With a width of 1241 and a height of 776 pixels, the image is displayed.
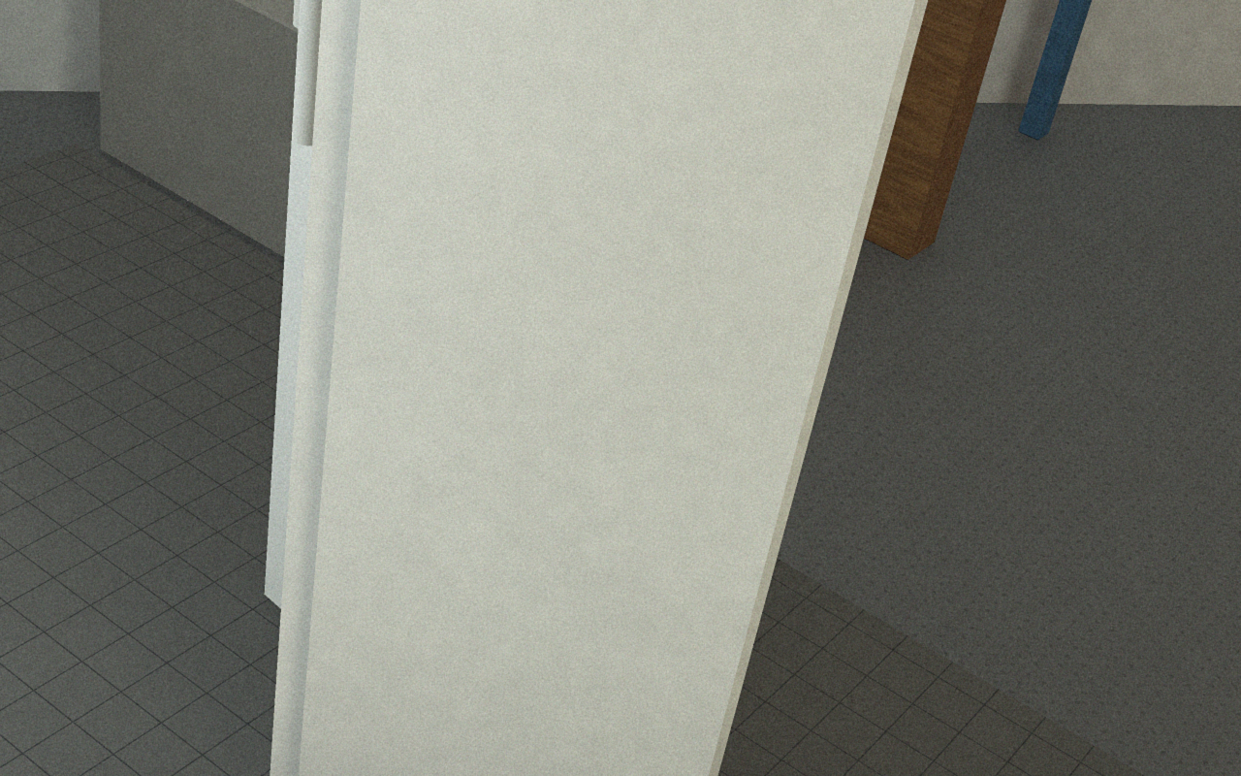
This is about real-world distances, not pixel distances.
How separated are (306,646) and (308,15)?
0.241 meters

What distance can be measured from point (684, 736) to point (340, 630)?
0.136 m

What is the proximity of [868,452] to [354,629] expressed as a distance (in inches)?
73.99

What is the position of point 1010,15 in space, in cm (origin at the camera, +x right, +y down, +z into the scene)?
(74.5, -71.2, 344.0)

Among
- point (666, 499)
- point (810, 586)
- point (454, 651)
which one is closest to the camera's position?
point (666, 499)

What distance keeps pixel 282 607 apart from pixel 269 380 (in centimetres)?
35.3

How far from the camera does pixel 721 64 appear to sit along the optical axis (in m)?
0.526

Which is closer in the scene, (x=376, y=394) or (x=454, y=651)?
(x=376, y=394)

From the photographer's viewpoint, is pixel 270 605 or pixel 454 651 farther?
pixel 270 605

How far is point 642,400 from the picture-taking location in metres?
0.595

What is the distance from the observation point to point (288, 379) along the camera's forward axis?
2.623 ft

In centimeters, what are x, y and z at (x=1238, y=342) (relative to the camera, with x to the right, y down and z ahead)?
(100.3, -7.3, 292.2)

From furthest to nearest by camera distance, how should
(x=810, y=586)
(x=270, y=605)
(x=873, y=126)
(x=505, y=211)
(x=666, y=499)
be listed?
(x=810, y=586) → (x=270, y=605) → (x=666, y=499) → (x=505, y=211) → (x=873, y=126)

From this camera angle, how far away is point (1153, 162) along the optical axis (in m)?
3.440

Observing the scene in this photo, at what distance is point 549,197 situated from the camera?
1.845 feet

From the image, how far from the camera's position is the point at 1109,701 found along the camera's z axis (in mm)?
2161

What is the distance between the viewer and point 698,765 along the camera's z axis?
2.227 ft

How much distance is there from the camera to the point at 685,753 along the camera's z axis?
2.220ft

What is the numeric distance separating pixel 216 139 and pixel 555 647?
83.89 inches

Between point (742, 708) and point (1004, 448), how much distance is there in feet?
5.797

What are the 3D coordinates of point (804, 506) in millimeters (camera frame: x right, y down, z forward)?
(243, 157, 2381)

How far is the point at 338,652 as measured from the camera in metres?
0.688
